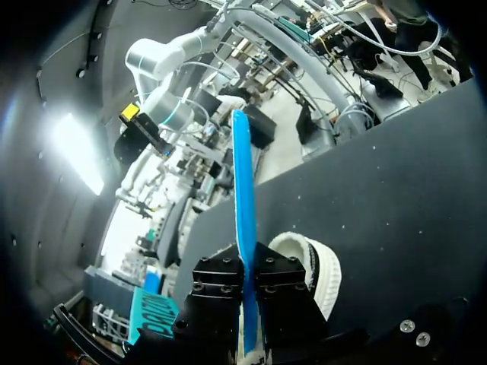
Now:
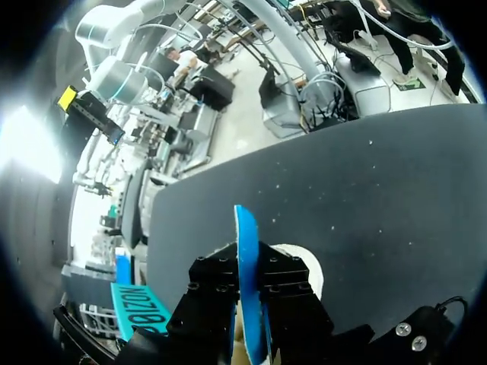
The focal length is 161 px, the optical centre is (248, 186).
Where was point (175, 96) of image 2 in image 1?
[220, 133]
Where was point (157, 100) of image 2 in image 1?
[203, 135]
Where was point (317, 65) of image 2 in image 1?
[347, 96]
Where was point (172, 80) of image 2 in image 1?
[216, 116]
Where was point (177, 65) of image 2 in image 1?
[220, 102]
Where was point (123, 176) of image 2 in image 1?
[166, 203]
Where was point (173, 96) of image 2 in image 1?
[218, 132]
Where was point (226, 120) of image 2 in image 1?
[269, 158]
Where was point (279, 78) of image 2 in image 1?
[315, 114]
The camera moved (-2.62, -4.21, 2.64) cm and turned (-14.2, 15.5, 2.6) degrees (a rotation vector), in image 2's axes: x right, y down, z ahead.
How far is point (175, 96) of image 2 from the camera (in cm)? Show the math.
In image 1: (220, 133)
Lens distortion: too large to triangulate
Estimated depth ≈ 175.4 cm
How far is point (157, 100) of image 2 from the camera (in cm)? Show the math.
In image 1: (203, 135)
Lens distortion: too large to triangulate
Estimated depth ≈ 176.7 cm
